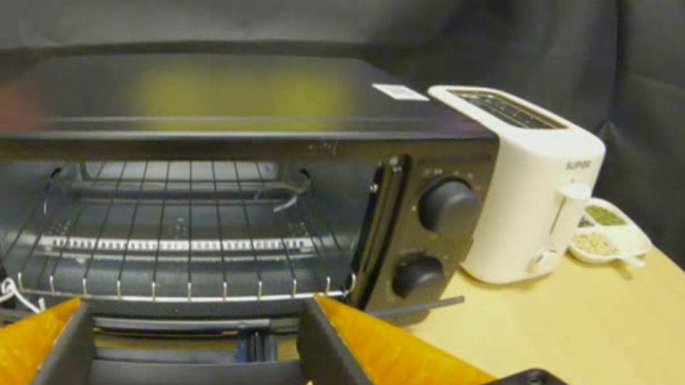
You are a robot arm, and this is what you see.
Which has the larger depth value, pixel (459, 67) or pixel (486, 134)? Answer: pixel (459, 67)
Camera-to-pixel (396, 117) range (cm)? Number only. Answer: 24.5
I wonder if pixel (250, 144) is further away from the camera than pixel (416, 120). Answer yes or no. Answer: no
